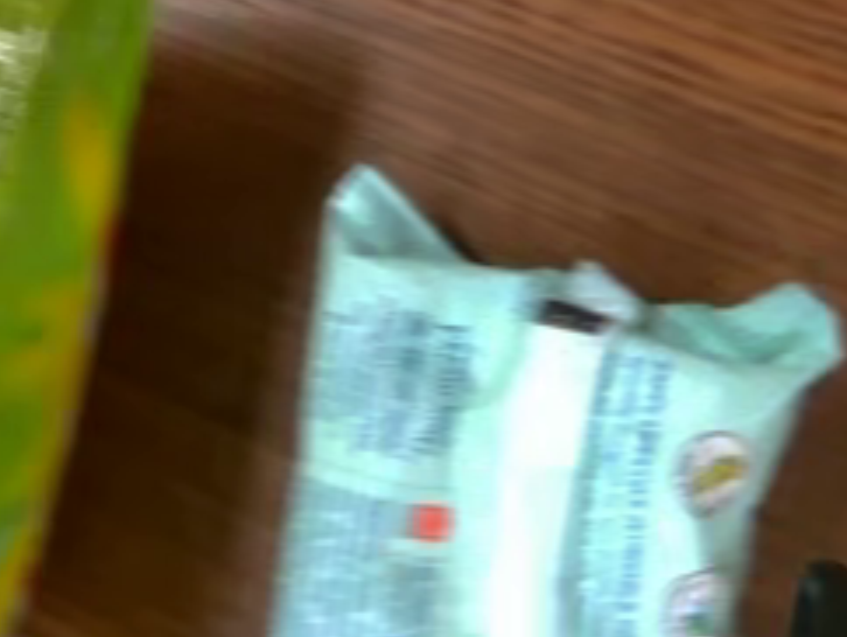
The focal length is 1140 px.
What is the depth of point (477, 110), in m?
0.197
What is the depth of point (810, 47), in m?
0.183
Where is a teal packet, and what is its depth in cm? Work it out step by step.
Pixel: (544, 421)
Edges: (293, 496), (751, 556)
Apparent size = √((751 − 293)² + (556 − 496)²) = 462 px
Physical size ≈ 6.6 cm
Distance from the camera = focal length × physical size / apparent size = 1140 × 6.6 / 462 = 16.3 cm
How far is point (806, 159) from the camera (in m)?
0.182
